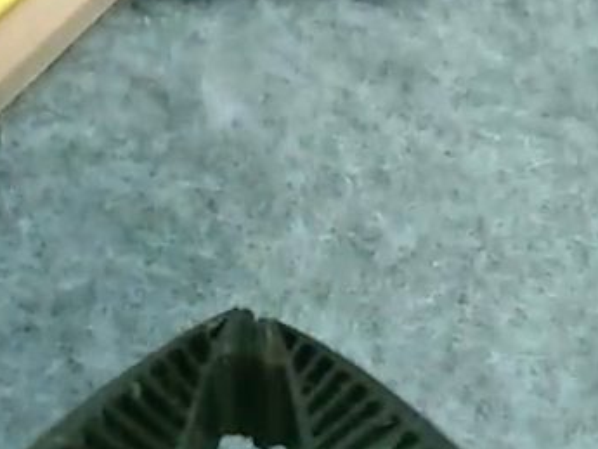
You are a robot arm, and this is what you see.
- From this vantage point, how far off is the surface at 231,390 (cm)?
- I'd estimate 11.4 centimeters.
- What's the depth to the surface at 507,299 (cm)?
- Looks like 16.0 centimeters.
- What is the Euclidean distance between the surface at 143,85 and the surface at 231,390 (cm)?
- approx 7.3 centimeters
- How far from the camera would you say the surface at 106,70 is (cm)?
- 16.0 centimeters or so.
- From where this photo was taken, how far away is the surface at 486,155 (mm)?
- 166 millimeters from the camera.
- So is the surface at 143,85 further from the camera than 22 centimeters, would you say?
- no
